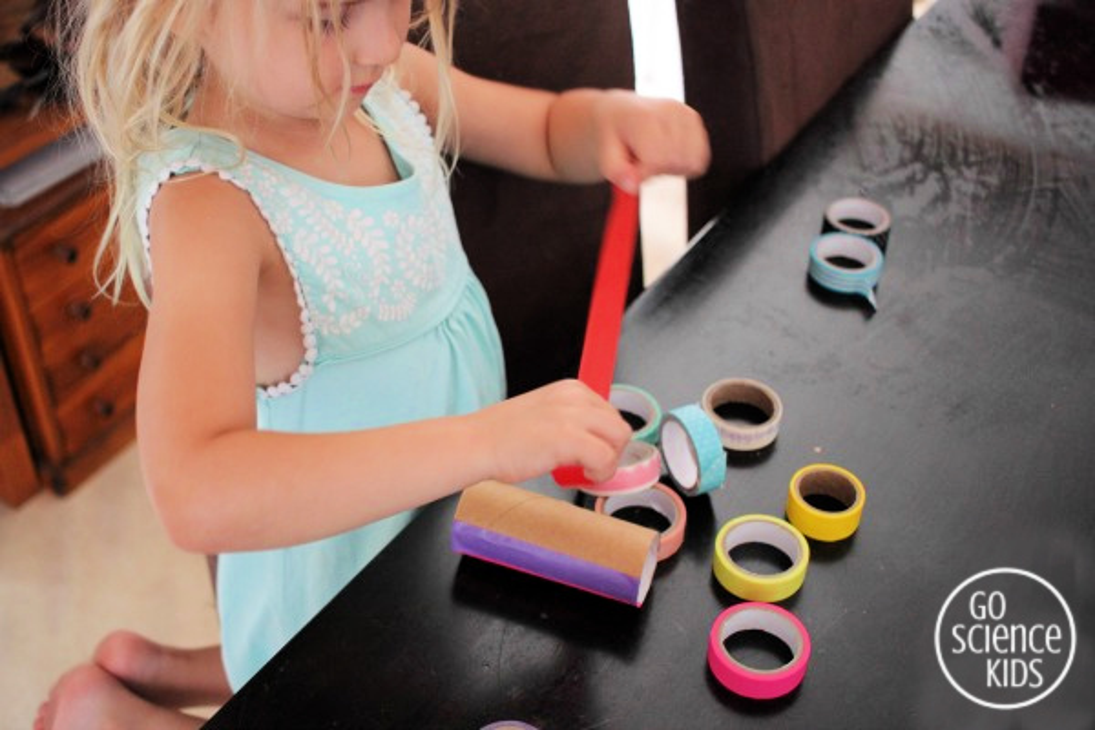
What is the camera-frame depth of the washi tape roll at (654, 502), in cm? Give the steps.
Edges: (597, 497), (673, 556)
Actual size across the line of sight ~ 5.9 cm
Size in the image = sqrt((673 - 597)**2 + (556 - 497)**2) = 96 px
Focal length ~ 1260 px
Distance from the camera = focal length * actual size / size in the image = 1260 * 5.9 / 96 = 77.4 cm
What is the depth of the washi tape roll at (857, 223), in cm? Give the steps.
Edges: (824, 210), (890, 231)
Actual size across the line of sight ~ 5.6 cm
Size in the image = sqrt((890 - 824)**2 + (231 - 210)**2) = 69 px
Distance from the camera = focal length * actual size / size in the image = 1260 * 5.6 / 69 = 102.3 cm
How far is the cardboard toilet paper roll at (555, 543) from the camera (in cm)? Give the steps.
Edges: (455, 510), (655, 570)
Actual size across the line of sight ~ 12.0 cm
Size in the image = sqrt((655 - 455)**2 + (570 - 510)**2) = 209 px
Distance from the camera = focal length * actual size / size in the image = 1260 * 12.0 / 209 = 72.3 cm
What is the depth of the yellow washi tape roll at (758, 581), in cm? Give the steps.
Edges: (712, 556), (810, 556)
Actual size across the line of sight ~ 5.6 cm
Size in the image = 810 - 712 = 98 px
Distance from the camera = focal length * actual size / size in the image = 1260 * 5.6 / 98 = 72.0 cm
